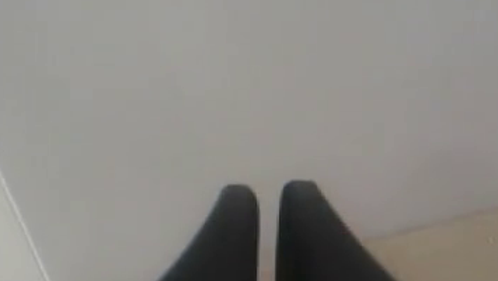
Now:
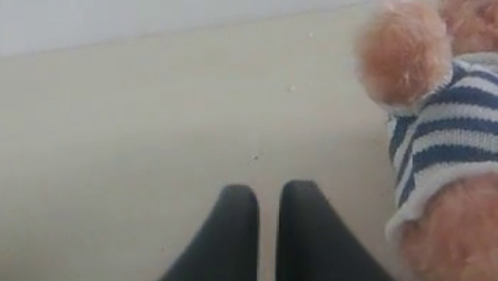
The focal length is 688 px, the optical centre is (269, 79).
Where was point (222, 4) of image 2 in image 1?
[394, 215]
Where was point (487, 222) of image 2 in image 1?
out of view
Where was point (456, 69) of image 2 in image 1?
out of view
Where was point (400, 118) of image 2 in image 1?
out of view
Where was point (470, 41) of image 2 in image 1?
out of view
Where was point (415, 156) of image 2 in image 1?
out of view
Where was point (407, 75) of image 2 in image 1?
out of view
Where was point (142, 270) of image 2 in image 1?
out of view
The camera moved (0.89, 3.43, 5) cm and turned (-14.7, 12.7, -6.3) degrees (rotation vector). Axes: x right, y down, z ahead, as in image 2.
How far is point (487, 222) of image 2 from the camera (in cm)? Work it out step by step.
Match in image 1: out of view, so can't triangulate
Estimated depth ≈ 27.2 cm
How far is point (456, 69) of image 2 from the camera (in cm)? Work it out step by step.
Match in image 1: out of view, so can't triangulate
Estimated depth ≈ 35.1 cm
